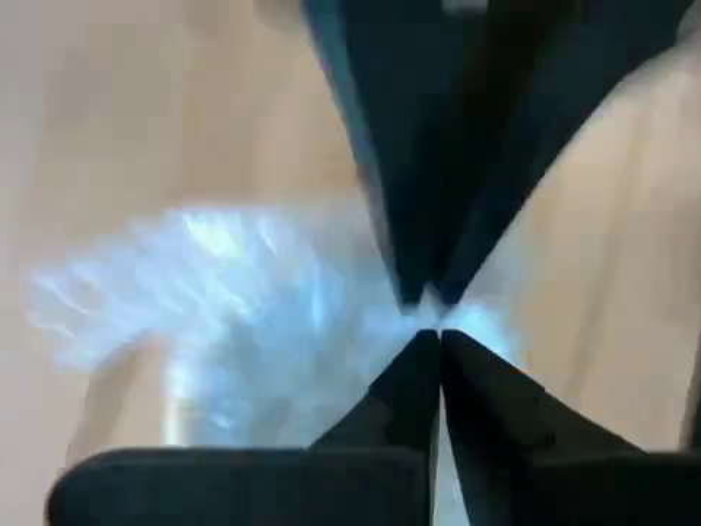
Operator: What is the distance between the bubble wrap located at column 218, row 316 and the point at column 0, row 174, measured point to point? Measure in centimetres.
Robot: Somewhere around 11.2 centimeters.
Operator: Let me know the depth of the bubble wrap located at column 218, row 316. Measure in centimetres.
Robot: I'd estimate 23.0 centimeters.
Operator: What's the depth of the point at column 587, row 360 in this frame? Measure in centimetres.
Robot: Close to 25.0 centimeters.
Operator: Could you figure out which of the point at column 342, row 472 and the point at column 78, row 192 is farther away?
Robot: Farther: the point at column 78, row 192
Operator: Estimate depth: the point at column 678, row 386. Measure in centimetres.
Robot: Depth: 25.4 centimeters.
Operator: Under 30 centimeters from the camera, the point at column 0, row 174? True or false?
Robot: True.
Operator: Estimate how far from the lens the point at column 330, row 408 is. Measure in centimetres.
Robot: Approximately 23.3 centimeters.
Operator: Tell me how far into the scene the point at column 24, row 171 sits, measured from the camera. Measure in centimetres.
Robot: Looks like 22.4 centimeters.
